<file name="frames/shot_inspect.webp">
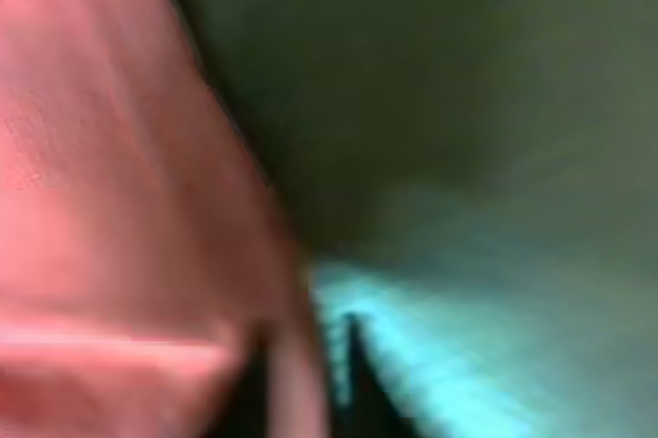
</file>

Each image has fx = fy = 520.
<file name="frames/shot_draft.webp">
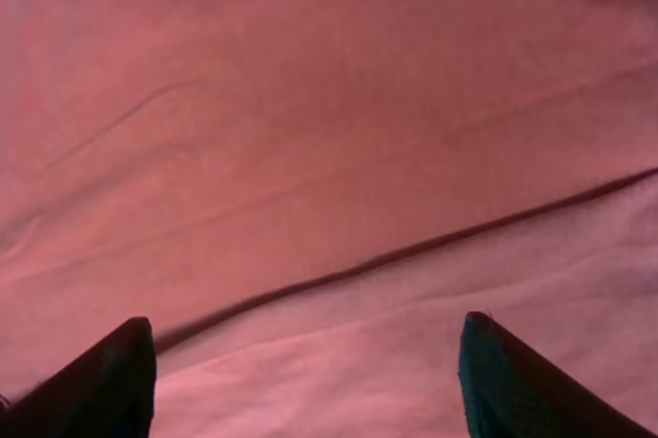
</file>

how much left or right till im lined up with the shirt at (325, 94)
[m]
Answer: 0.008 meters to the right.
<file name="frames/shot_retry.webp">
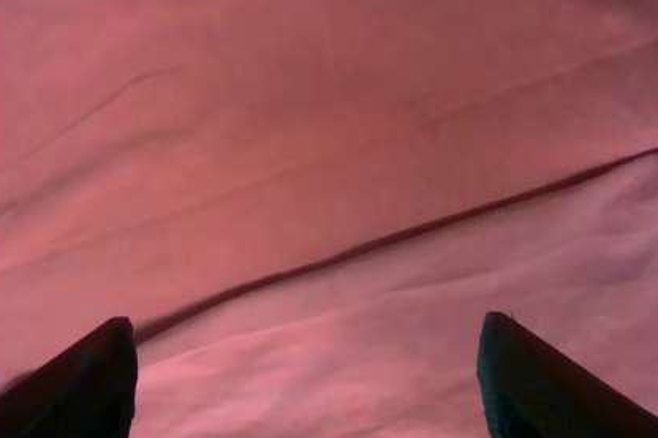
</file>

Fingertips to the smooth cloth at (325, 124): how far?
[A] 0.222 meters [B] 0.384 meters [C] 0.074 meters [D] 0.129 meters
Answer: D
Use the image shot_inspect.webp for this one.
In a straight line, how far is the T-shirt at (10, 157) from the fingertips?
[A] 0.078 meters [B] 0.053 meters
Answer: A
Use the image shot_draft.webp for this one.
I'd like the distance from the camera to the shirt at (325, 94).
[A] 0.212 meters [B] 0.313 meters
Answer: A
